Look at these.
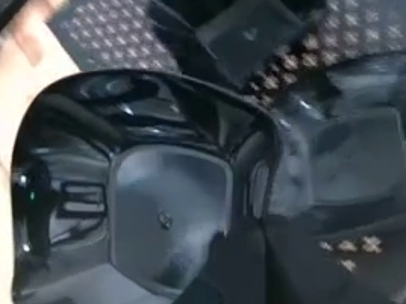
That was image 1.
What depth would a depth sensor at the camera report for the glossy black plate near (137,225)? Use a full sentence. The glossy black plate near (137,225) lies at roughly 0.125 m from the camera.
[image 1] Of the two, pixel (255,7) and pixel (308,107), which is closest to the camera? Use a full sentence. Looking at pixel (255,7) and pixel (308,107), the camera sits closer to pixel (308,107).
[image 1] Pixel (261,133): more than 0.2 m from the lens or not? no
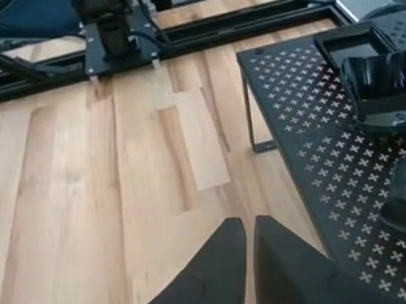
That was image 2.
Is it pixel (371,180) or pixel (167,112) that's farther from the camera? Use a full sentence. From the camera's viewpoint, the farther of pixel (371,180) and pixel (167,112) is pixel (167,112).
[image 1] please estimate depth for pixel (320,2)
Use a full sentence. The photo places pixel (320,2) at a depth of 0.246 m.
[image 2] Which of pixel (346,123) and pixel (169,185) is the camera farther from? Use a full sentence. Comparing how far pixel (346,123) and pixel (169,185) are from the camera, the farther is pixel (169,185).
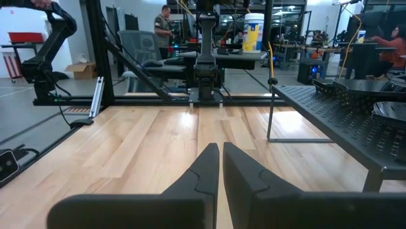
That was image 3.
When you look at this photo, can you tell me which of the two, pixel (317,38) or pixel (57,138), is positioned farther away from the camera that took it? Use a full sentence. Between pixel (317,38) and pixel (57,138), the more distant from the lens is pixel (317,38).
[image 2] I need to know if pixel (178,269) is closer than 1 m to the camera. yes
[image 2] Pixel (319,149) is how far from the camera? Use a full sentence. From the look of it, pixel (319,149) is 0.336 m from the camera.
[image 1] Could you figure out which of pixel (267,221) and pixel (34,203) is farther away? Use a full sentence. Of pixel (267,221) and pixel (34,203), the camera is farther from pixel (34,203).
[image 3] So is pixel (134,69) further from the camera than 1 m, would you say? no
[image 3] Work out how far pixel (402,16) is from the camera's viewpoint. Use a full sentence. The depth at pixel (402,16) is 3.354 m.
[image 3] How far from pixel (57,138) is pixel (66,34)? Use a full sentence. In the real scene, pixel (66,34) and pixel (57,138) are separated by 0.512 m, point to point.
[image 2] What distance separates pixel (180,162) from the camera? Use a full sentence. The camera is separated from pixel (180,162) by 0.547 m.
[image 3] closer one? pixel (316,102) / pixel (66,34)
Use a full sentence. Looking at pixel (316,102) and pixel (66,34), what sits nearer the lens is pixel (316,102).
